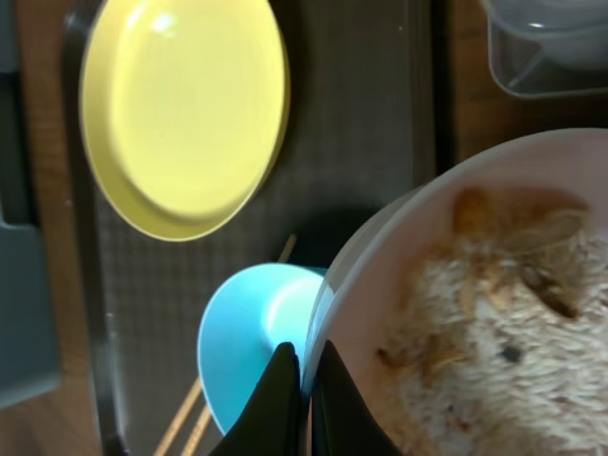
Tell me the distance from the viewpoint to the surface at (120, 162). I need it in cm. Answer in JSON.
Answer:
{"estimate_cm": 31}
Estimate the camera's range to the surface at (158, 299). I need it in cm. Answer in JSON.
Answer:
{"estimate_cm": 32}
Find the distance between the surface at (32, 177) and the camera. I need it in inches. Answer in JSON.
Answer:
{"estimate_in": 16}
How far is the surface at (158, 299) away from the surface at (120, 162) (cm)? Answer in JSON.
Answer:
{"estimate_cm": 11}
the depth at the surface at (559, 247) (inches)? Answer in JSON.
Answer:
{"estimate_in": 4}
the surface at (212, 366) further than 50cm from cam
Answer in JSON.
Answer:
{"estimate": false}
